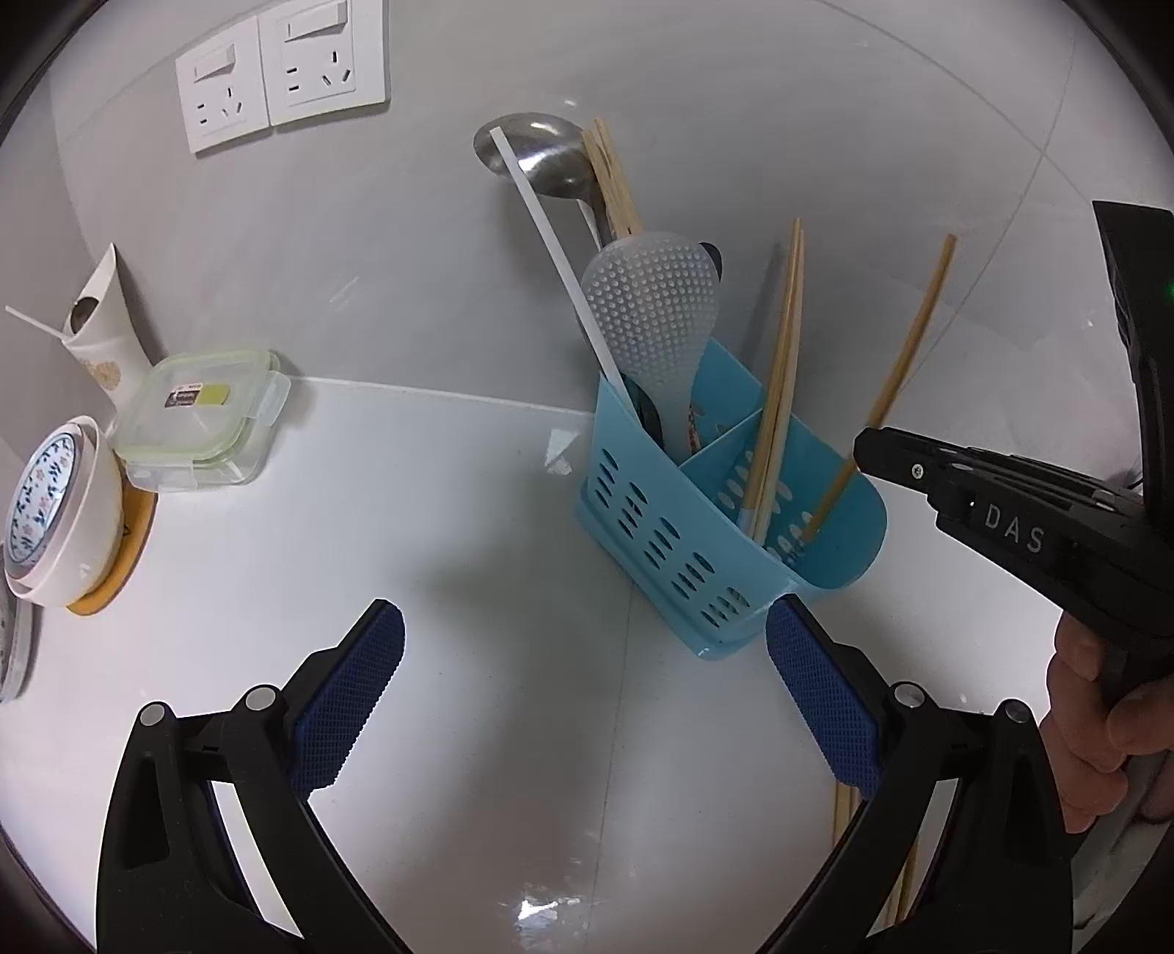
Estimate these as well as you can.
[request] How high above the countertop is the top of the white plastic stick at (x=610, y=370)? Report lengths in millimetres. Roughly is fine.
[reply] 228
